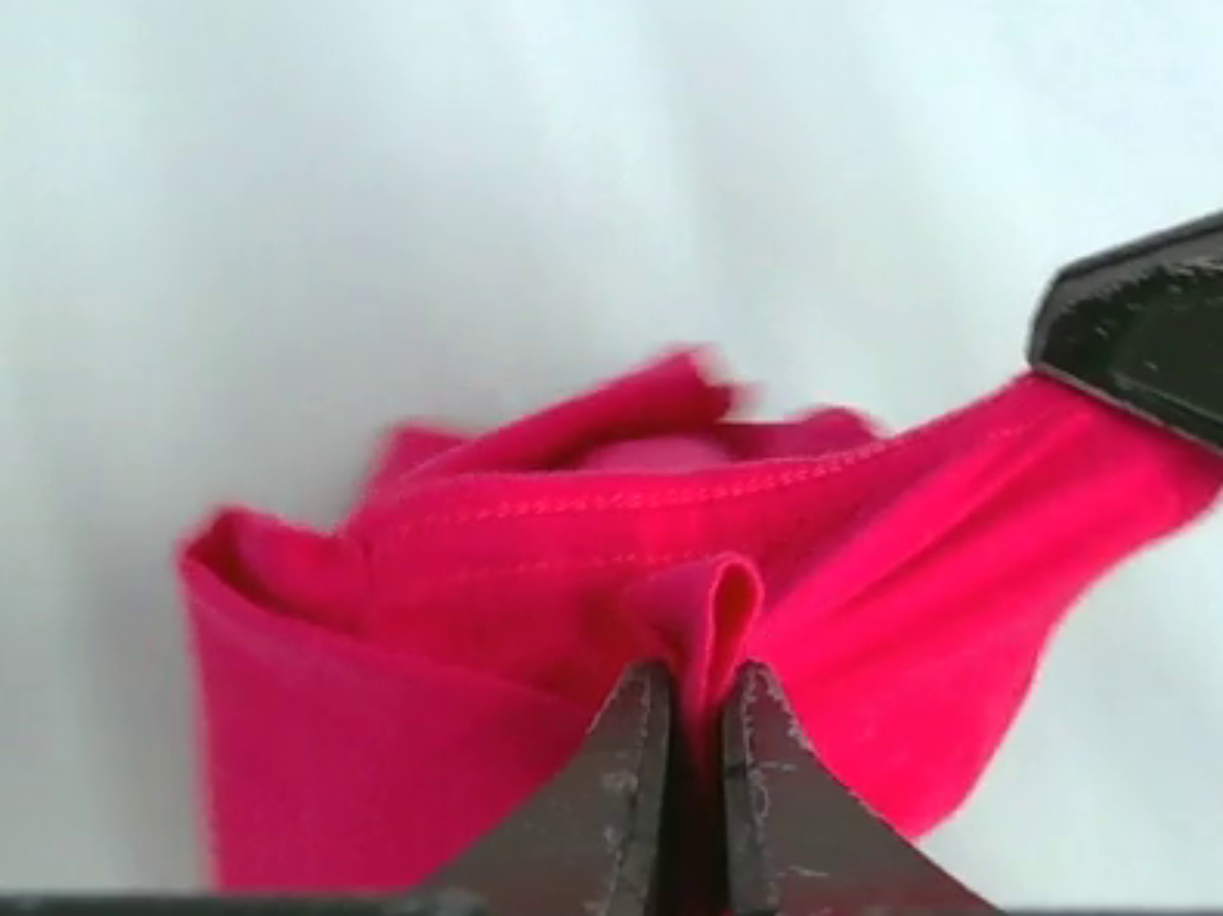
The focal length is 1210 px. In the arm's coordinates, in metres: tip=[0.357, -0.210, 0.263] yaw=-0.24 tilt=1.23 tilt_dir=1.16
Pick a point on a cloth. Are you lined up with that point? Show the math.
Cloth: at (453, 707)
Going straight down, the gripper lands at: (360, 839)
Gap right in the picture ≈ -0.025 m, after correcting for the viewing angle (in raw pixels, the point is right of the landing spot)
Gap up in the picture ≈ 0.001 m
Picture right, in the arm's axes = (cos(yaw), sin(yaw)) = (cos(-0.24), sin(-0.24)) = (0.971, -0.238)
Picture up, in the arm's axes = (-sin(yaw), cos(yaw)) = (0.238, 0.971)
Move = gap right × picture right + gap up × picture up = -0.025 × (0.971, -0.238) + 0.001 × (0.238, 0.971) = (-0.024, 0.007) m
Target = tip + move = (0.357, -0.210) + (-0.024, 0.007) = (0.333, -0.203) m
Length of the move = √((-0.024)² + 0.007²) = 0.025 m
Lined up (within 0.02 m)? 0.025 ≥ 0.02, so no
